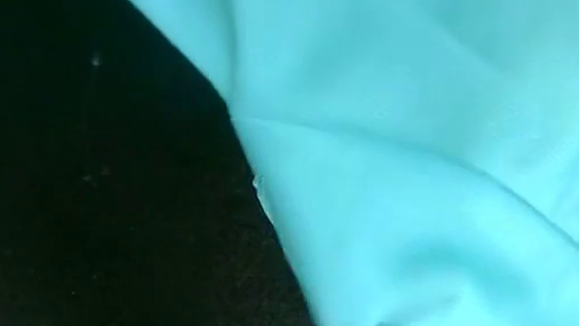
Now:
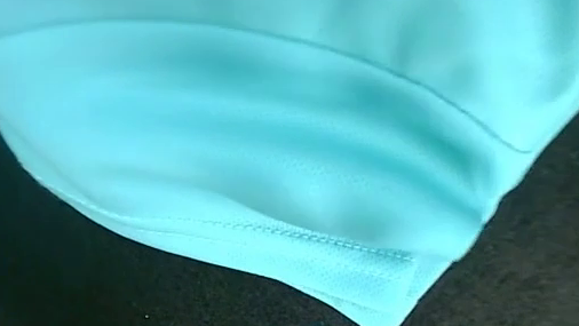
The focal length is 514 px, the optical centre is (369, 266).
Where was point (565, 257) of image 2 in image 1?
out of view
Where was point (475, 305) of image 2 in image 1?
out of view
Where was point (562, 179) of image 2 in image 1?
out of view
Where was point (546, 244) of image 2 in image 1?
out of view
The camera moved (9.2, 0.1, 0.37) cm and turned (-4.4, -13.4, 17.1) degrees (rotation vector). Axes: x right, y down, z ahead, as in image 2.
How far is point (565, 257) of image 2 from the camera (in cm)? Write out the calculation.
In image 1: out of view, so can't triangulate
Depth ≈ 15.7 cm
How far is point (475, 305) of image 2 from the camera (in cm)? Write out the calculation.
In image 1: out of view, so can't triangulate
Depth ≈ 16.8 cm
